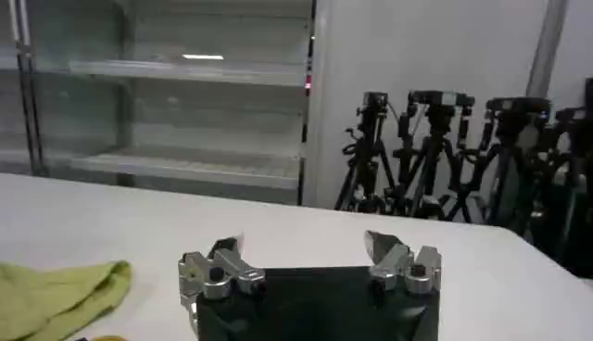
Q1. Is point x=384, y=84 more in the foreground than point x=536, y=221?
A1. nope

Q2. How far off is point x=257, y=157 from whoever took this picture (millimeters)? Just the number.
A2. 1448

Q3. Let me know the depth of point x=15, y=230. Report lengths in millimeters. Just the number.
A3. 493

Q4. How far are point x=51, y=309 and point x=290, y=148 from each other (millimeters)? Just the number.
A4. 1169

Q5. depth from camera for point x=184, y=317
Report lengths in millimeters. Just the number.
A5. 335

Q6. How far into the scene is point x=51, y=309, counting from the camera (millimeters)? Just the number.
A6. 318

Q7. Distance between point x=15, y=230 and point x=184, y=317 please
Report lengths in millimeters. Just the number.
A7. 381

